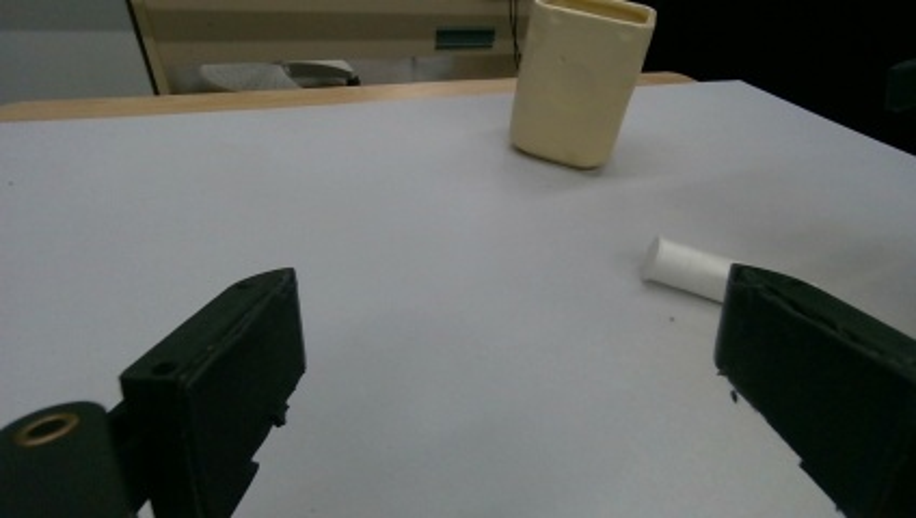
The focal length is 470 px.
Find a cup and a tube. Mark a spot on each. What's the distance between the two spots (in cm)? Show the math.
Cup: at (580, 76), depth ≈ 32.2 cm
Tube: at (688, 266), depth ≈ 25.7 cm
Offset in the image plane ≈ 13.7 cm
Depth offset = 32.2 − 25.7 = 6.5 cm
Distance = √(offset in the image plane² + depth offset²) = √(13.7² + 6.5²) = 15.2 cm
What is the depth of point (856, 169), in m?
0.433
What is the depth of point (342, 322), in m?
0.223
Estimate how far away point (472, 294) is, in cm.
24.7
